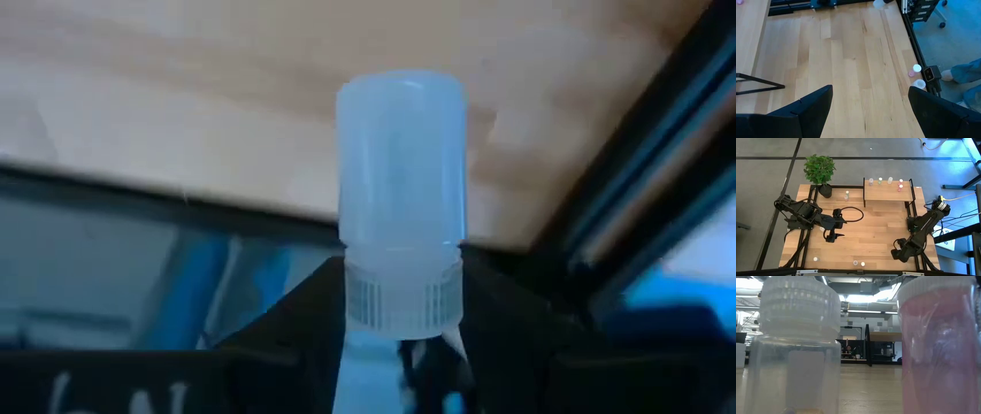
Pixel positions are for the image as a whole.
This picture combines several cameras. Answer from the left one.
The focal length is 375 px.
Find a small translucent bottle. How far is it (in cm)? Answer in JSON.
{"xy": [400, 161], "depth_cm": 8.8}
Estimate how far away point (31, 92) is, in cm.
18.8
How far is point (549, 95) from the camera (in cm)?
18.8
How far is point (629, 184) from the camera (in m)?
0.205
